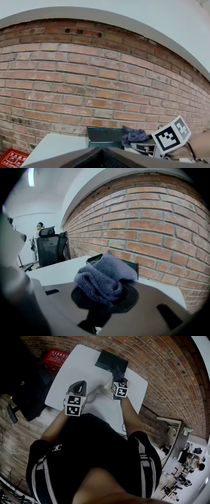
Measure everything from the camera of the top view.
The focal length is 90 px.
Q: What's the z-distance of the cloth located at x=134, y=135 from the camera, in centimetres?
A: 26 centimetres
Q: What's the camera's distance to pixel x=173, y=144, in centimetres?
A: 14 centimetres
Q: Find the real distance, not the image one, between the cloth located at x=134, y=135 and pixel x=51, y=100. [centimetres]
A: 45 centimetres
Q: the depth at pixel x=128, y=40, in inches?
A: 21 inches
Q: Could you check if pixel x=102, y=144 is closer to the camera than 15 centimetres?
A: nope
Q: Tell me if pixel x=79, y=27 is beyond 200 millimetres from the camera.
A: yep
